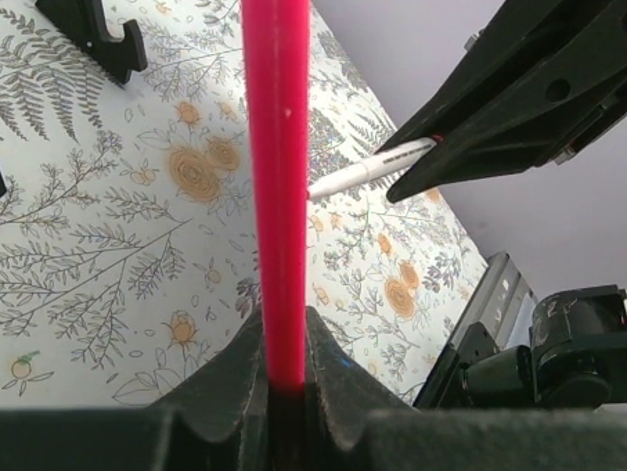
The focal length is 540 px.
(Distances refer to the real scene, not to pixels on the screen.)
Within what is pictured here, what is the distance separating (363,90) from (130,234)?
427 mm

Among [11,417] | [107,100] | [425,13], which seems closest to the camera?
[11,417]

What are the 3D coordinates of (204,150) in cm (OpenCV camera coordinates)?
(-7.9, -6.1, 39.0)

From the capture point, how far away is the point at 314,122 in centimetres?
53.2

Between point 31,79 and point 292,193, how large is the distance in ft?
0.992

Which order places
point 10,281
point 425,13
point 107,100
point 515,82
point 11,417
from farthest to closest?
point 425,13
point 107,100
point 10,281
point 515,82
point 11,417

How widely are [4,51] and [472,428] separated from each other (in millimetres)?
349

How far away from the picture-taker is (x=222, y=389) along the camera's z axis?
8.7 cm

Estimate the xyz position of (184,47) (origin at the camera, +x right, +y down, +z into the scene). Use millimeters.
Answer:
(-103, -150, 435)

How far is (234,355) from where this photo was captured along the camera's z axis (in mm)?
104

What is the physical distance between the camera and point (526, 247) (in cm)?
71.5

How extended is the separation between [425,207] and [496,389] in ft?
0.787

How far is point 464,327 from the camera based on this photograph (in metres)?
0.548

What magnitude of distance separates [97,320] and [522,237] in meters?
0.587

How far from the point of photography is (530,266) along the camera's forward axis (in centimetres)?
72.1

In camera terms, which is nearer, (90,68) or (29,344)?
(29,344)

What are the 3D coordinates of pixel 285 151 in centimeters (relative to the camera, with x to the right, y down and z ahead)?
(-0.3, -1.0, 6.2)

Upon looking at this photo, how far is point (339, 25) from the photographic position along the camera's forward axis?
2.366 ft

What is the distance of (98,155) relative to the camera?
12.49 inches

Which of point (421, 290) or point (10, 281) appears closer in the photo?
point (10, 281)

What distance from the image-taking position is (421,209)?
61.4 centimetres

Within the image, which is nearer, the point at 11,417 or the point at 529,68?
the point at 11,417
